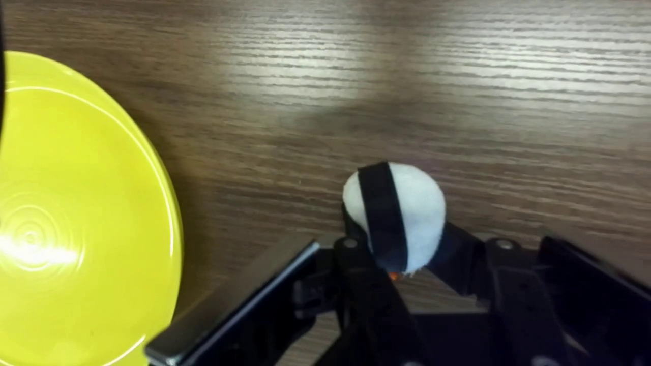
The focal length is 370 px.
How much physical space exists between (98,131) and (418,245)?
0.573 feet

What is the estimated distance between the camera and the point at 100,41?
20.3 cm

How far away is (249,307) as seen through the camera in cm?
9.9

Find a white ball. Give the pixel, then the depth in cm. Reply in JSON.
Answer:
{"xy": [419, 212], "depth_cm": 14.8}

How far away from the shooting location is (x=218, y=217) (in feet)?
0.658

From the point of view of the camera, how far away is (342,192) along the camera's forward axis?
7.45 inches

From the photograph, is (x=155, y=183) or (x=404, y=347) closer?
(x=404, y=347)

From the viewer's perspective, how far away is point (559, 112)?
172mm

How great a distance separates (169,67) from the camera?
0.651 ft

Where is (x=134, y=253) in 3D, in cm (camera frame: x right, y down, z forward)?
(-10.4, 3.7, 20.3)

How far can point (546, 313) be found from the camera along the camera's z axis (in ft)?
0.281

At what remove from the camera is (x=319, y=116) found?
0.618ft

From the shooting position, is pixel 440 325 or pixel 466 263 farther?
pixel 466 263

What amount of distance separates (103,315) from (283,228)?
114 millimetres

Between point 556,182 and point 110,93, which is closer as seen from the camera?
point 556,182

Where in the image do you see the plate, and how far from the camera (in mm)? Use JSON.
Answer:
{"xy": [91, 168], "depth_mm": 203}

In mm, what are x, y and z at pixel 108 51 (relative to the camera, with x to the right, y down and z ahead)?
(-118, -73, 203)

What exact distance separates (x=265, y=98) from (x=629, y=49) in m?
0.168

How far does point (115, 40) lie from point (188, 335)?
182mm
